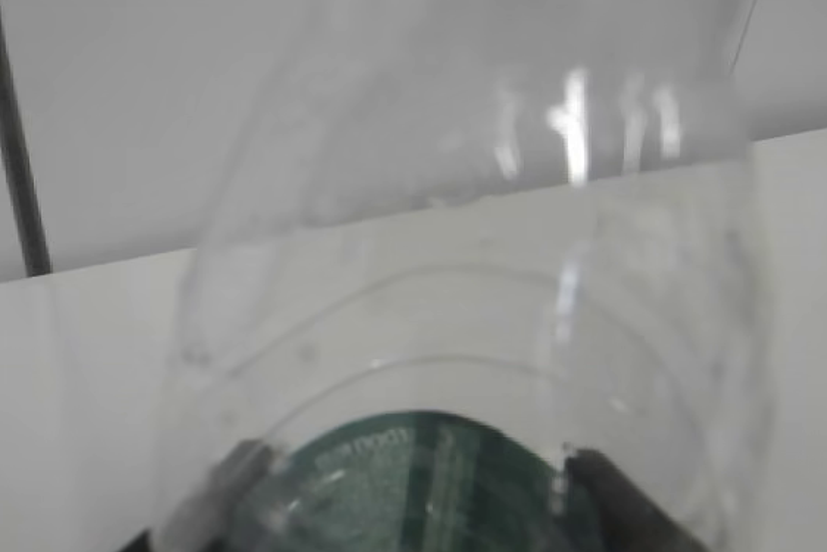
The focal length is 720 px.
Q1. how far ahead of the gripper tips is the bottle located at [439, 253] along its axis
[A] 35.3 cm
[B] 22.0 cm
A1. [B] 22.0 cm

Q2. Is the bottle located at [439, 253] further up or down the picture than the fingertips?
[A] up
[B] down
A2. [A] up

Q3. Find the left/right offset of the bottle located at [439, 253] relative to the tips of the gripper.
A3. 1.0 cm to the right

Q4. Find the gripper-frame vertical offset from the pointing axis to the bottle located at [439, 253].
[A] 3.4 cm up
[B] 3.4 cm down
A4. [B] 3.4 cm down

